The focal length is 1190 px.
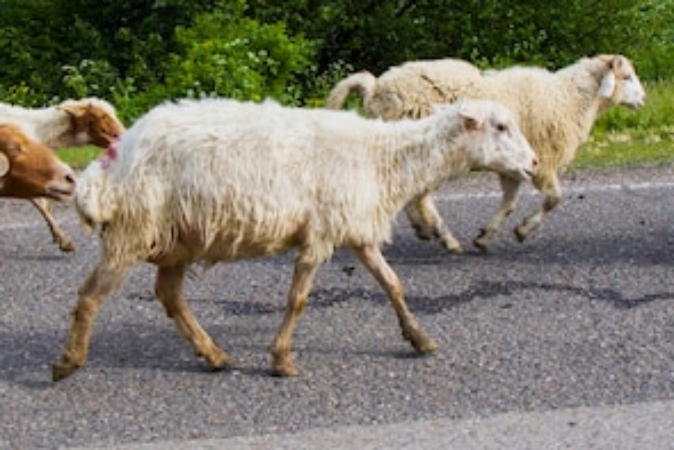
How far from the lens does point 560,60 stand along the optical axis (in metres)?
22.9

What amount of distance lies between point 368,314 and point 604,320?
1470 millimetres

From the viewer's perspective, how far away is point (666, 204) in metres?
10.7

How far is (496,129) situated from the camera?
783 cm

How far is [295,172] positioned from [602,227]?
13.2ft

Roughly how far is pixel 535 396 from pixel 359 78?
4960mm

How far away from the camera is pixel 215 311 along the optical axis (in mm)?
7890

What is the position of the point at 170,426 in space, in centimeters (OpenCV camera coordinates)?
(-81, 97, 582)

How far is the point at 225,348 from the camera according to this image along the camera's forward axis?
7.14 meters

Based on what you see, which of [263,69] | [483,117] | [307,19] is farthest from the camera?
[307,19]

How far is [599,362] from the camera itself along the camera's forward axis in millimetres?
6647

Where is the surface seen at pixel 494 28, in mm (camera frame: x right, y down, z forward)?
(3036, -3789, 22802)

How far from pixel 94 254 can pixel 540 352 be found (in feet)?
13.4

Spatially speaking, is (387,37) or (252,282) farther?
(387,37)

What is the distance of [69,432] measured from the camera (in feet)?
18.8

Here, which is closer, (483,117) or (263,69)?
(483,117)

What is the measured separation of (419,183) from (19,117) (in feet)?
13.8

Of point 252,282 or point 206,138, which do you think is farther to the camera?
point 252,282

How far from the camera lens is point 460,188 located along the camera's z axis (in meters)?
11.9

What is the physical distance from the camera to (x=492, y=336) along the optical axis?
7.18m

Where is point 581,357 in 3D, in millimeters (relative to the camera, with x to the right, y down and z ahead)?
(1360, 734, 6737)

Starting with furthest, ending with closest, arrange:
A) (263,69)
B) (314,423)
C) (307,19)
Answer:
(307,19)
(263,69)
(314,423)

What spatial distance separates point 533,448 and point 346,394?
1197 millimetres
